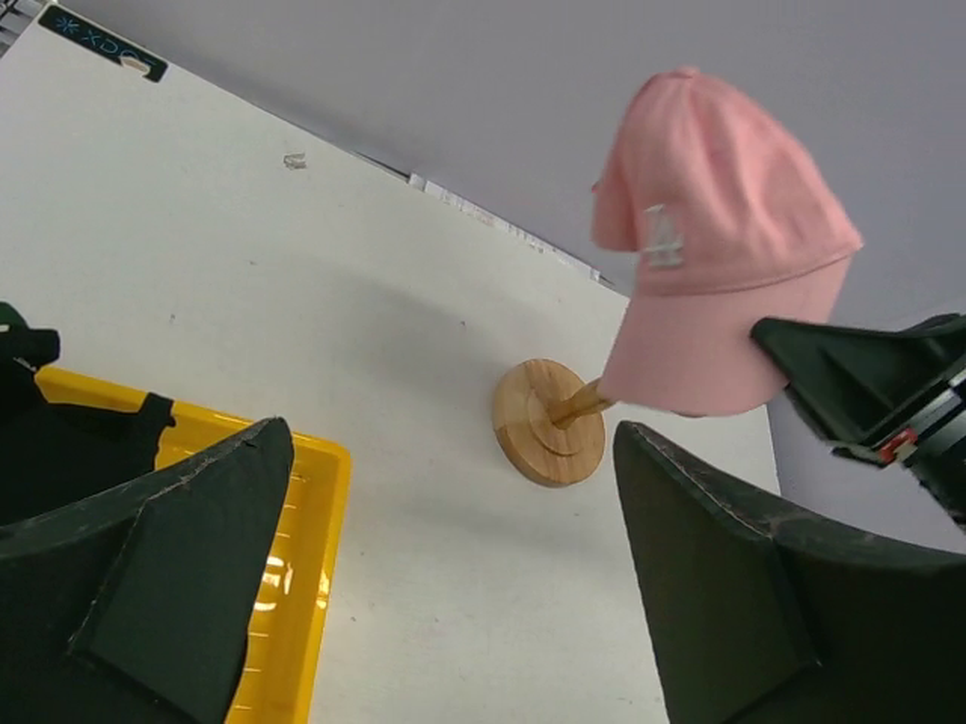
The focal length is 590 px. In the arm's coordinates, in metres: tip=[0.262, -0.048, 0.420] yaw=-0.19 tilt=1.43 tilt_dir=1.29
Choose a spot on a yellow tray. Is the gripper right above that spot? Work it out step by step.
Yellow tray: at (287, 622)
Where the gripper would land: (172, 611)
Offset right in the image ≈ 0.081 m
Offset up in the image ≈ -0.004 m
Image right, in the arm's axes = (cos(yaw), sin(yaw)) = (cos(-0.19), sin(-0.19)) = (0.982, -0.189)
Image up, in the arm's axes = (-sin(yaw), cos(yaw)) = (0.189, 0.982)
Move = offset right × image right + offset up × image up = 0.081 × (0.982, -0.189) + (-0.004) × (0.189, 0.982) = (0.079, -0.019) m
Goal = tip + move = (0.262, -0.048) + (0.079, -0.019) = (0.341, -0.067) m
Length of the move = √(0.079² + (-0.019)²) = 0.081 m
Lined up (within 0.02 m)? 0.081 ≥ 0.02, so no
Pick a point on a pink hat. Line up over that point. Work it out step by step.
Pink hat: at (710, 189)
Where the gripper would land: (172, 611)
Offset right in the image ≈ 0.175 m
Offset up in the image ≈ 0.200 m
Image right, in the arm's axes = (cos(yaw), sin(yaw)) = (cos(-0.19), sin(-0.19)) = (0.982, -0.189)
Image up, in the arm's axes = (-sin(yaw), cos(yaw)) = (0.189, 0.982)
Move = offset right × image right + offset up × image up = 0.175 × (0.982, -0.189) + 0.200 × (0.189, 0.982) = (0.210, 0.163) m
Goal = tip + move = (0.262, -0.048) + (0.210, 0.163) = (0.472, 0.115) m
Length of the move = √(0.210² + 0.163²) = 0.266 m
Lined up before the move (within 0.02 m)? 0.266 ≥ 0.02, so no
